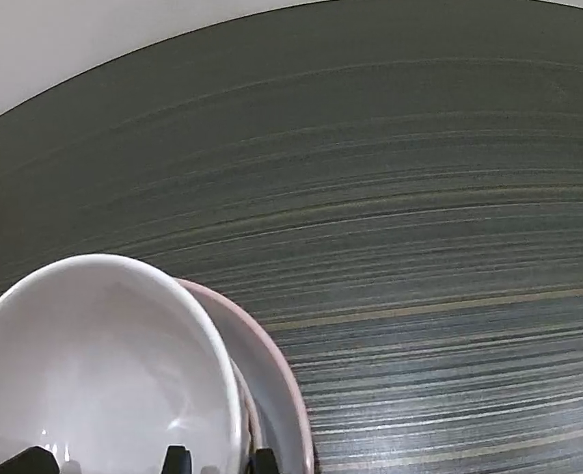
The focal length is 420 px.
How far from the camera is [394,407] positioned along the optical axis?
19.0 centimetres

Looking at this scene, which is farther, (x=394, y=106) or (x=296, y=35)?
(x=296, y=35)

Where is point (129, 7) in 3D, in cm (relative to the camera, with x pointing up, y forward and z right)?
(27.6, 40.9, -16.4)

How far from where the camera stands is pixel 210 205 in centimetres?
28.2

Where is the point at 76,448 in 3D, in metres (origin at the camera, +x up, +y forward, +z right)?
(-0.082, 0.137, -0.085)

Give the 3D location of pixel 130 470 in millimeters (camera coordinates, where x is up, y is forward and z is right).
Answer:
(-89, 136, -62)

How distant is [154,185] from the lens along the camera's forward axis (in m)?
0.305

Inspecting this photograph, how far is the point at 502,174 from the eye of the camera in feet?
0.847

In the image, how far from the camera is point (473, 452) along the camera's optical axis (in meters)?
0.171

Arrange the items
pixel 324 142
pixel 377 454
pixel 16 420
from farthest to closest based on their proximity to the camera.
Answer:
1. pixel 324 142
2. pixel 377 454
3. pixel 16 420

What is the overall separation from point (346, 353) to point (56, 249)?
0.764 ft

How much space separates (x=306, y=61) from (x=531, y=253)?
0.245 m

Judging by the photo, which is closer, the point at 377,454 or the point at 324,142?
the point at 377,454

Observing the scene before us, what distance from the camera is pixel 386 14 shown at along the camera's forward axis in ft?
1.297

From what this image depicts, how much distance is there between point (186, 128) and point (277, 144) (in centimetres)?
8.5

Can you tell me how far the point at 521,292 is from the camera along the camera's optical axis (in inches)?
8.37

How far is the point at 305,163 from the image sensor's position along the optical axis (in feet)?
0.944

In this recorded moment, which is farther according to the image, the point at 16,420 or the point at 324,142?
the point at 324,142

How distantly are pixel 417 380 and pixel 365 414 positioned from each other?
0.032 metres

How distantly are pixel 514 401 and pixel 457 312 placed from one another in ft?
0.184

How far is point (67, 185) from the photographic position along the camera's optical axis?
13.15 inches

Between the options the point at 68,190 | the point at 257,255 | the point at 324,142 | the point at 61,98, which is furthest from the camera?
the point at 61,98

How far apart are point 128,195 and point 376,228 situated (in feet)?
0.605
